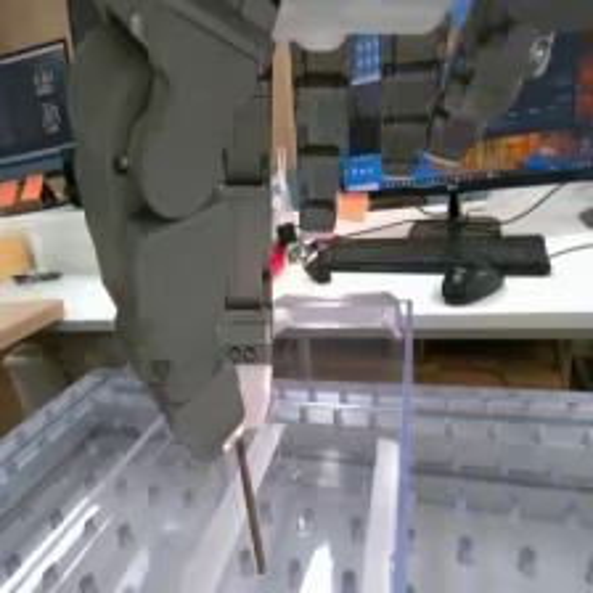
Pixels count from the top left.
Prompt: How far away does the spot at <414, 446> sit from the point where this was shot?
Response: ~8.8 inches

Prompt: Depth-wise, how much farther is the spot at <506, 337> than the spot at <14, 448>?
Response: ~9.5 inches

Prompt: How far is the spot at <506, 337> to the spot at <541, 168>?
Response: ~15.8 inches

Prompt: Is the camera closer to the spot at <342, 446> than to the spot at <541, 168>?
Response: yes

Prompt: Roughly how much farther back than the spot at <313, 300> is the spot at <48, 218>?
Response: ~34.0 inches

